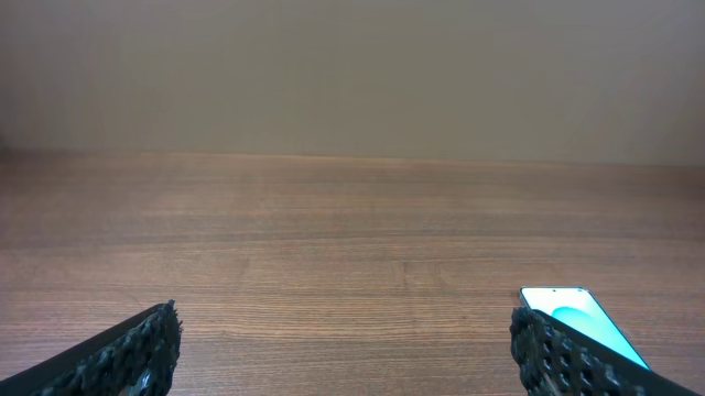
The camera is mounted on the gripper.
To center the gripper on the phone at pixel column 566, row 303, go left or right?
Right.
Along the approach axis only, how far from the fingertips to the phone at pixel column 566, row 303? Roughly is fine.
7 inches.
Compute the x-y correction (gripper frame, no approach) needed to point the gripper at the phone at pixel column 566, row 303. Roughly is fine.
Right: 8 inches, then down: 6 inches.
